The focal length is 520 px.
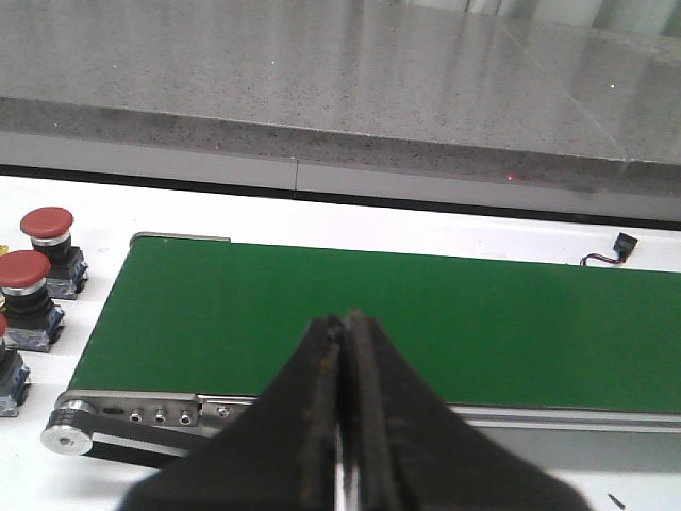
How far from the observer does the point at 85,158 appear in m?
0.588

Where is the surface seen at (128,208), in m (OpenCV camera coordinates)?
(-0.231, -0.026, 0.568)

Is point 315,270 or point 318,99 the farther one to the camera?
point 318,99

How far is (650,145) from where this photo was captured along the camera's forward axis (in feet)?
2.092

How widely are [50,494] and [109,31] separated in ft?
1.994

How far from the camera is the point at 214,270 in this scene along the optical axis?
0.405 meters

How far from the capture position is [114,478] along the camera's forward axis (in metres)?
0.339

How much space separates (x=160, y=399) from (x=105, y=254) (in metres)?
0.243

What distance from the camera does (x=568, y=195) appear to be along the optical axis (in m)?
0.640

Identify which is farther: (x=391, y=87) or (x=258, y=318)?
(x=391, y=87)

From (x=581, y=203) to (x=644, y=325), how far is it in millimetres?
267

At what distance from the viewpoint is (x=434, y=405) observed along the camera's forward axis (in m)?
0.076

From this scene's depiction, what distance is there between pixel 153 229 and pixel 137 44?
0.300 m

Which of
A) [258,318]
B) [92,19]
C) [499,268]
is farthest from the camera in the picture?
[92,19]

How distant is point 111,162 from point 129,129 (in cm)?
5.6

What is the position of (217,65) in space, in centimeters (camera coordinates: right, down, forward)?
(-15.9, -21.4, 67.5)

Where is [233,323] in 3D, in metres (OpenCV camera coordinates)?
(-0.075, 0.064, 0.365)

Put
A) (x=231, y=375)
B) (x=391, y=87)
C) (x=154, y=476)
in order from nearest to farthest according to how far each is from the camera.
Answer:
(x=154, y=476) < (x=231, y=375) < (x=391, y=87)

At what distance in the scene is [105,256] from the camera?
19.86 inches

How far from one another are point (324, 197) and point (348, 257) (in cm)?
20.6

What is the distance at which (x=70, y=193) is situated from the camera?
0.576 metres

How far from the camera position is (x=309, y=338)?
0.105 metres

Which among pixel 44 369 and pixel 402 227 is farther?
pixel 402 227
